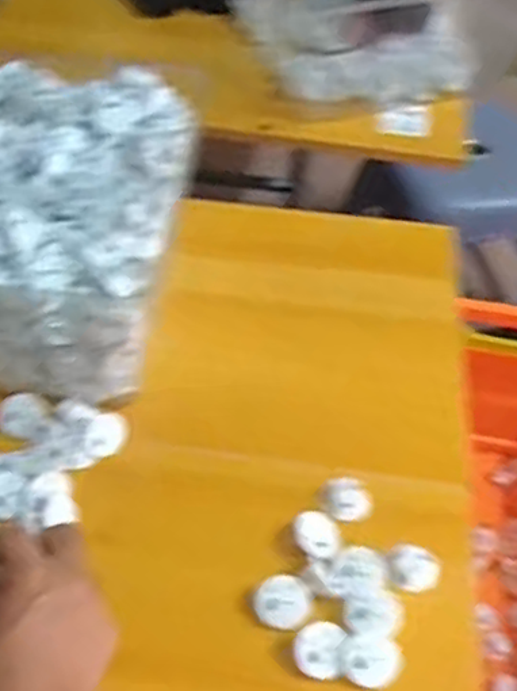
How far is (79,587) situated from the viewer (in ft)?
1.605

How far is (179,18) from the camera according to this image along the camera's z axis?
1024mm

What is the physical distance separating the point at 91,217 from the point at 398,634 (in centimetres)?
36.0

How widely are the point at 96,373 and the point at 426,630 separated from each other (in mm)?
287

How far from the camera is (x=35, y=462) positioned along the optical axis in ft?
1.940

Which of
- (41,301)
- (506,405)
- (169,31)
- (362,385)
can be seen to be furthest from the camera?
(506,405)

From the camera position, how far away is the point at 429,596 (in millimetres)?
558

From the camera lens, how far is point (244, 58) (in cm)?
103.6

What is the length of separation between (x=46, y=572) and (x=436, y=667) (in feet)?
0.827

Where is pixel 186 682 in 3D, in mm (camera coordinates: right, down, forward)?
(-46, 208, 511)

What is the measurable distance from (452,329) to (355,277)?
0.098 m

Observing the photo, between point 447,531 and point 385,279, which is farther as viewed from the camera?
point 385,279

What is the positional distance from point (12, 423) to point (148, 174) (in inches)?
8.64

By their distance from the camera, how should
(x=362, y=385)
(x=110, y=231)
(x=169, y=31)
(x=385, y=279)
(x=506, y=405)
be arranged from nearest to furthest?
1. (x=110, y=231)
2. (x=362, y=385)
3. (x=385, y=279)
4. (x=169, y=31)
5. (x=506, y=405)

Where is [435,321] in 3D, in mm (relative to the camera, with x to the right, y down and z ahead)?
(151, -21, 738)

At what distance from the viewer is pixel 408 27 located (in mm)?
940

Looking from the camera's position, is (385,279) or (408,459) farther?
(385,279)

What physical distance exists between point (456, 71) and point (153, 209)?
50.8 centimetres

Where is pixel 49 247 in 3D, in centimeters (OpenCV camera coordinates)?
(-15.0, -7.0, 57.8)

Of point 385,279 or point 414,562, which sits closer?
point 414,562

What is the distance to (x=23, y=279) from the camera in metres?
0.557

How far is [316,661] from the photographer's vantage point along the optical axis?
1.698 feet

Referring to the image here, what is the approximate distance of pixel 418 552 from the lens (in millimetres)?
574
